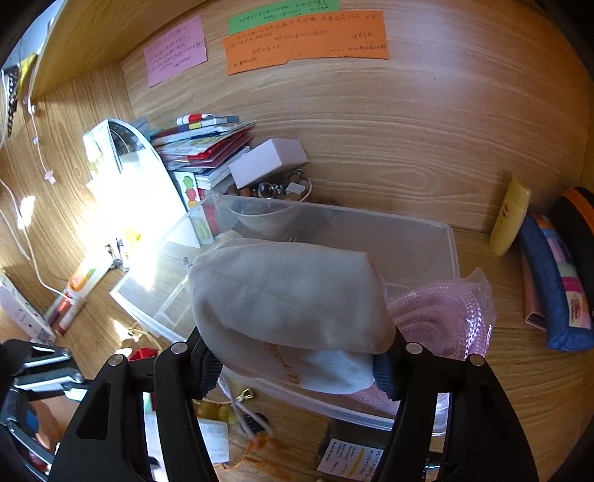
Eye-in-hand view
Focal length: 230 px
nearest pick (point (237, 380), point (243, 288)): point (243, 288)
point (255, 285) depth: 7.5 centimeters
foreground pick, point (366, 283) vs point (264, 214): point (366, 283)
